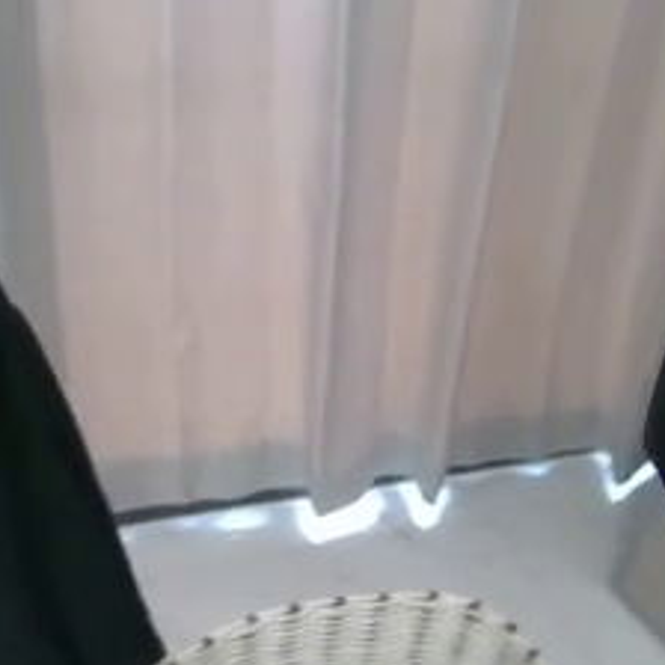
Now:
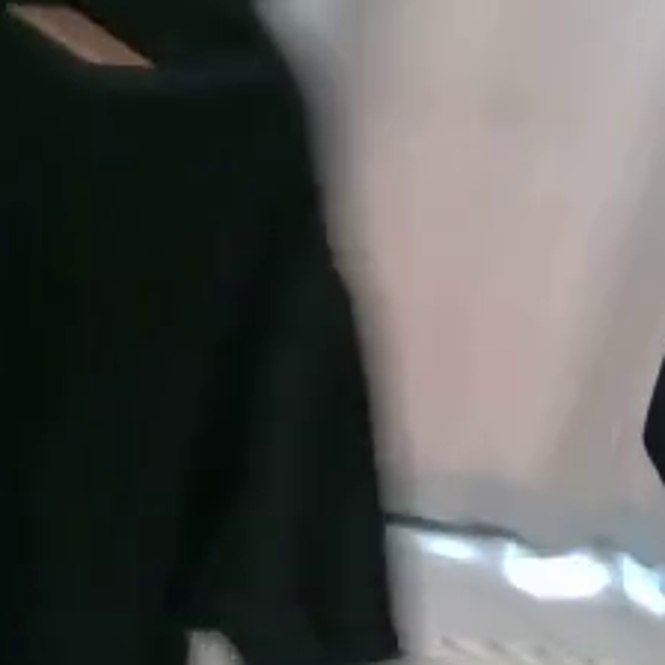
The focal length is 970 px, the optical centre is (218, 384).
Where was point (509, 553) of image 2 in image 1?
[301, 511]
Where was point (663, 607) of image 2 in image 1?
[435, 518]
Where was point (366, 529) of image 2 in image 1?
[102, 543]
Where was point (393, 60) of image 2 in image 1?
[69, 64]
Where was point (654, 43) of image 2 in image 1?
[308, 6]
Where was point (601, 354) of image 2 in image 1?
[334, 304]
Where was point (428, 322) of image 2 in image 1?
[169, 310]
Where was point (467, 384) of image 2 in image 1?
[220, 360]
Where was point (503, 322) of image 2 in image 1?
[238, 294]
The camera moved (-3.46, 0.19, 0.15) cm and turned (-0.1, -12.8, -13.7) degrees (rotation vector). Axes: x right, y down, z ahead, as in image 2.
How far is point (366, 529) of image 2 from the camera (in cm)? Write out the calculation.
In image 1: (102, 543)
Lens distortion: small
Corrected for the turn = (102, 543) rotated by (0.1, 12.8, 13.7) degrees = (283, 534)
Parallax in x = 283 − 366 = -83 px
Pixels from centre = 283 − 218 = 65 px
Depth = (focal length × move right − pixels from centre × move ahead) / parallax = (970 × (-3.46) − 65 × 0.15) / (-83) = (-3356.2 − 9.75) / (-83) = -3365.95 / (-83) = 40.6 cm
